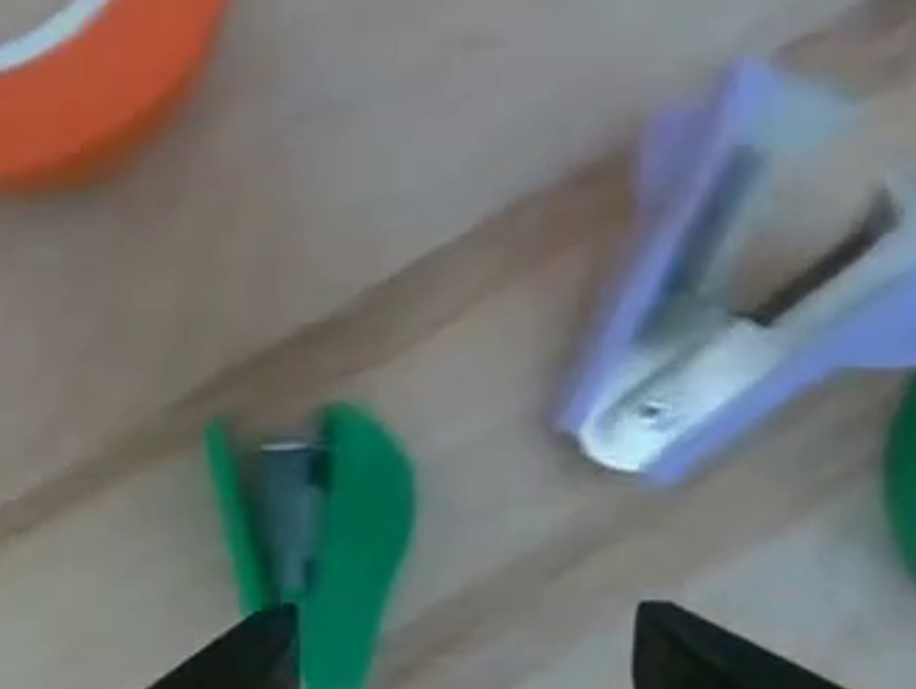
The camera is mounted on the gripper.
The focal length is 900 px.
Straight-line range from the fingertips to the lilac staple remover @ (662, 398): 45 millimeters.
Straight-line range from the fingertips to the small green staple remover @ (309, 534): 24 millimeters.
